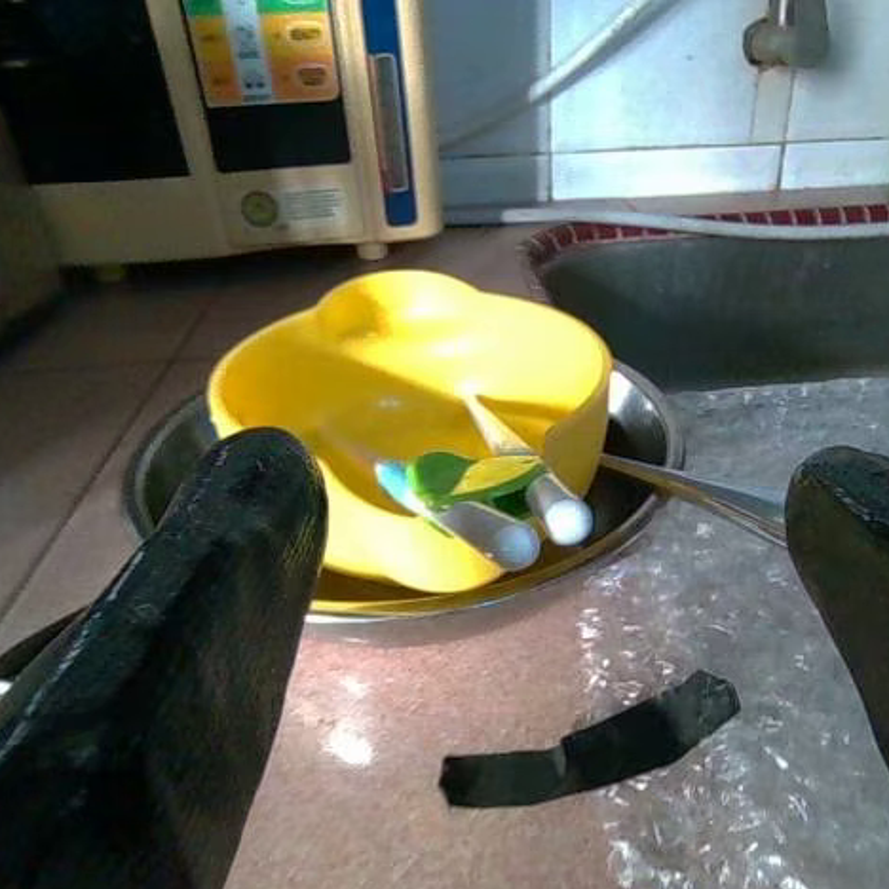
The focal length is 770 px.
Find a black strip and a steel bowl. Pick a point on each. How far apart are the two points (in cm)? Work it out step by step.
Black strip: pixel (589, 743), depth ≈ 16.1 cm
Steel bowl: pixel (639, 411), depth ≈ 24.4 cm
Gap across the image ≈ 7.8 cm
Depth gap = 24.4 - 16.1 = 8.3 cm
Straight-line distance = sqrt(gap across the image^2 + depth gap^2) = sqrt(7.8^2 + 8.3^2) = 11.4 cm
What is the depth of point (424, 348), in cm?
26.2
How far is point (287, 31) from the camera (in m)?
0.37
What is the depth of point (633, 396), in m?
0.25
